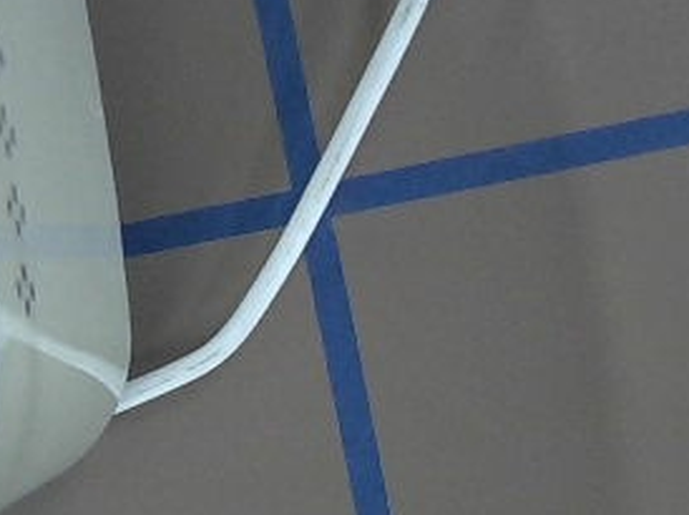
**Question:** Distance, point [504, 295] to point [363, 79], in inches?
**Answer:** 2.9 inches

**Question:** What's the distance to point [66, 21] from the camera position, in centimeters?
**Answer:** 28.4 centimeters

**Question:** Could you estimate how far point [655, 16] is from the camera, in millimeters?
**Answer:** 347 millimeters

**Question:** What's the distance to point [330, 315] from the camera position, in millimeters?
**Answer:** 338 millimeters

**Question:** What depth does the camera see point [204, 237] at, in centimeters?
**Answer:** 33.8 centimeters

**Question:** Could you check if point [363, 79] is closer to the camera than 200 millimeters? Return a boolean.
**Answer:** false

